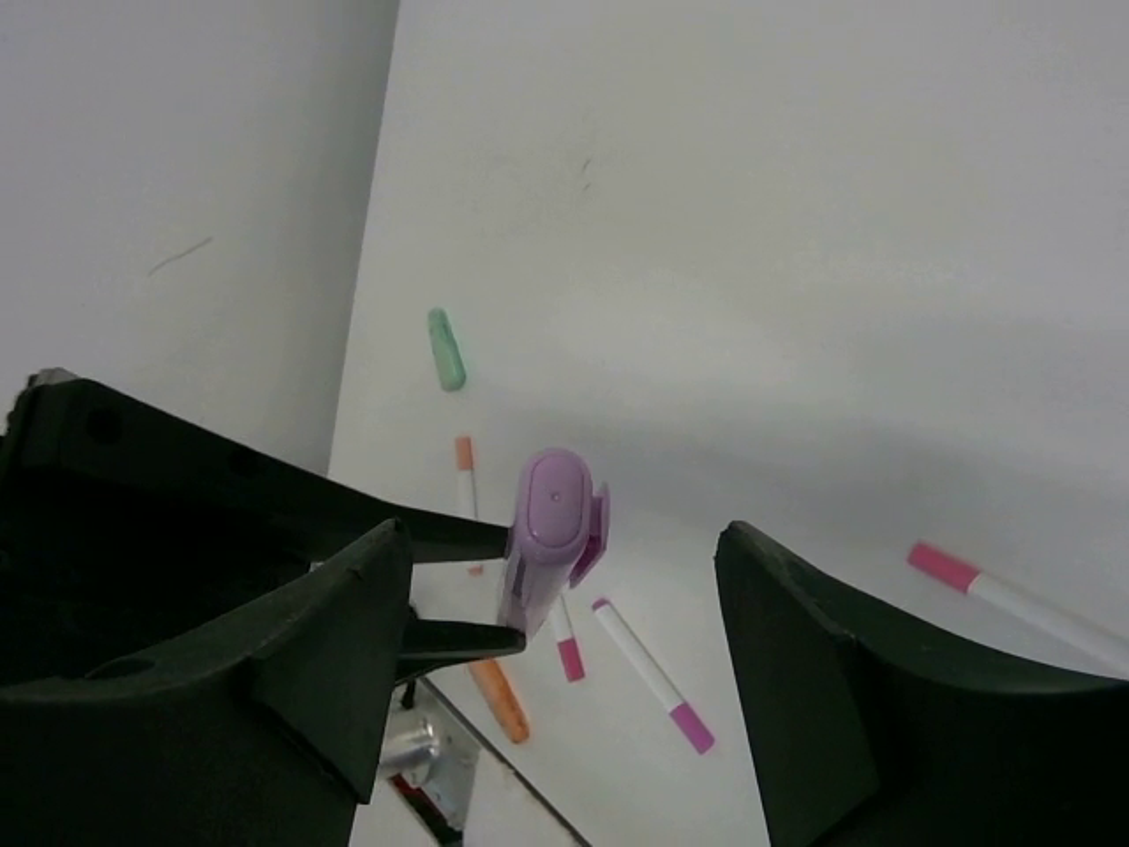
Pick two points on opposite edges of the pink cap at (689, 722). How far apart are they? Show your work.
Physical size ≈ 2.9 cm
Opposite edges: (678, 708), (708, 747)
Size in pixels = sqrt((708 - 678)^2 + (747 - 708)^2) = 49 px
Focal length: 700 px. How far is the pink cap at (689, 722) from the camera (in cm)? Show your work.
Distance = focal length * physical size / size in pixels = 700 * 2.9 / 49 = 41.4 cm
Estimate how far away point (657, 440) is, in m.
0.468
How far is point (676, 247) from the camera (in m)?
0.460
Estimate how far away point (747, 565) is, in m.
0.124
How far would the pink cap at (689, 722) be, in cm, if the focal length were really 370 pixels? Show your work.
Distance = focal length * physical size / size in pixels = 370 * 2.9 / 49 = 21.9 cm
